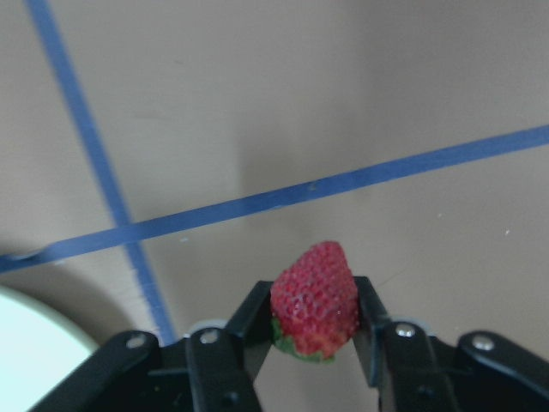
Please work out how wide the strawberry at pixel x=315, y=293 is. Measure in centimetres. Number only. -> 2.9
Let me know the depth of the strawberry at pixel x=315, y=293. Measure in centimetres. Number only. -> 13.0
